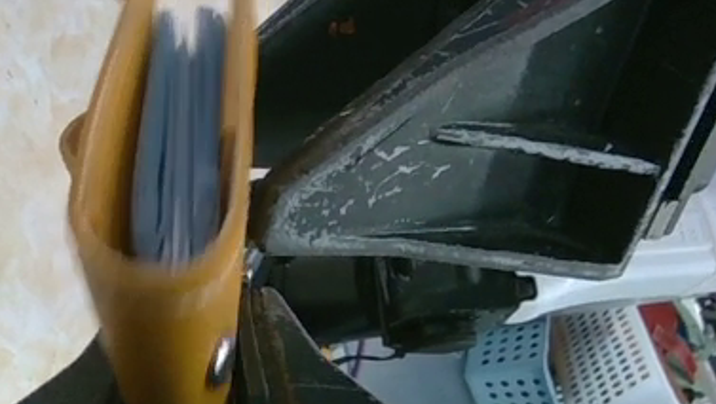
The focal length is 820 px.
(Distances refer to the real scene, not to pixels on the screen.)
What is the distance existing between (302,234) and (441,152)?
0.096 feet

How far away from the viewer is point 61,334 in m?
0.354

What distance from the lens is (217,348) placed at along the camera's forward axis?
0.282 ft

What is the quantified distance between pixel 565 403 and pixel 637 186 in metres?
0.719

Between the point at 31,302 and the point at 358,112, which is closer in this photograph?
the point at 358,112

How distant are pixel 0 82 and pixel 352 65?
23.6 centimetres

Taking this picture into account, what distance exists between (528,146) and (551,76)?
0.014 m

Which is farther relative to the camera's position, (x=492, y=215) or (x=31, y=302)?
(x=31, y=302)

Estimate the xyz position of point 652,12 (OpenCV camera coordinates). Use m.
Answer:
(0.053, -0.035, 0.163)

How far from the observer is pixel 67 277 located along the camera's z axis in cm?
36.5

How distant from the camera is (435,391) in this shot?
0.792 metres

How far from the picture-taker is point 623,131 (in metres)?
0.168

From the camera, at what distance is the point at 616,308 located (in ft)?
2.863

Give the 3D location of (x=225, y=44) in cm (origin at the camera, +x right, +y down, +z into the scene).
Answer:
(-1.8, -2.1, 10.8)

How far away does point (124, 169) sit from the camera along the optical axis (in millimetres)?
89

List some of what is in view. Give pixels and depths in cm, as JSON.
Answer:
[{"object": "credit cards", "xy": [179, 126], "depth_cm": 9.5}, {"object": "card holder", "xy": [168, 317], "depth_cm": 7.8}]

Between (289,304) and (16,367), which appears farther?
(289,304)

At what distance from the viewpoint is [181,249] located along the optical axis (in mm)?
82
